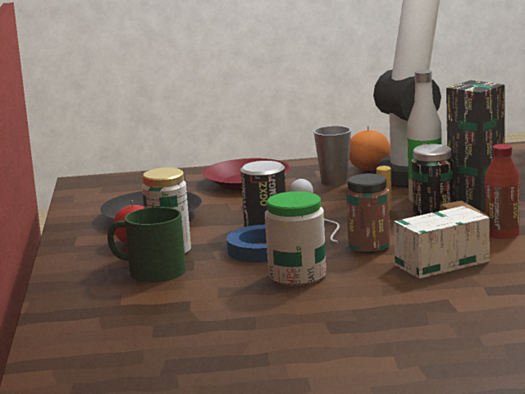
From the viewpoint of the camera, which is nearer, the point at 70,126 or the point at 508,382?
the point at 508,382

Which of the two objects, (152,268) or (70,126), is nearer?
(152,268)

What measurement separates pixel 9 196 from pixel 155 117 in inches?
90.19

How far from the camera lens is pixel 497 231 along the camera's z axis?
2016mm

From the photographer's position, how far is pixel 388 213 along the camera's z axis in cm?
198.3

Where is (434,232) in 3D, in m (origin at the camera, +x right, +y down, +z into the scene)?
(0.255, 0.053, 1.861)

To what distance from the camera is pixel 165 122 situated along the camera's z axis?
175.06 inches

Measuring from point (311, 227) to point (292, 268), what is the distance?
0.224ft

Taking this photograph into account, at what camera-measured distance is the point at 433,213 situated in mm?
1931

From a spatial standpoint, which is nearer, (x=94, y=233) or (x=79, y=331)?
(x=79, y=331)

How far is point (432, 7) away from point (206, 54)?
2.24m

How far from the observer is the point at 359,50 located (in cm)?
464.3

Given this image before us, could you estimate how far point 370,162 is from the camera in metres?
2.40

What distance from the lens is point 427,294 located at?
1.81 m

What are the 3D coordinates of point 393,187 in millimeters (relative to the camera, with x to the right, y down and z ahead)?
(242, -17, 2317)

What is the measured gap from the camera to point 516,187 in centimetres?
199.8

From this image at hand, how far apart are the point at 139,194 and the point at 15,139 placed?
0.25m
